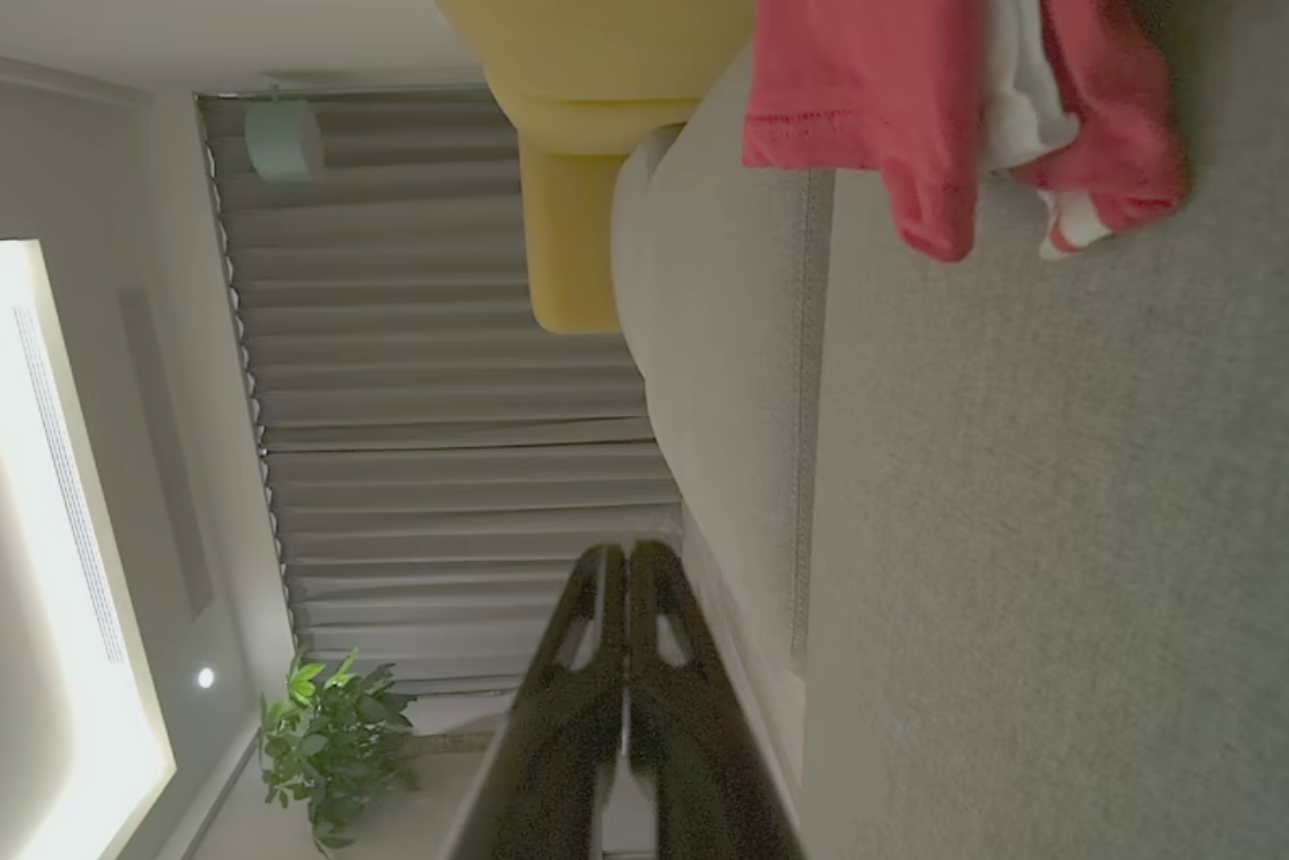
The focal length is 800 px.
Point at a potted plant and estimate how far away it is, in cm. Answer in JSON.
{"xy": [334, 742], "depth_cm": 332.9}
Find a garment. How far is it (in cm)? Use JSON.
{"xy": [881, 34], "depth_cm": 18.6}
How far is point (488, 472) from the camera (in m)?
3.939
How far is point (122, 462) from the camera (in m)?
3.202
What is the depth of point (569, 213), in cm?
268.4
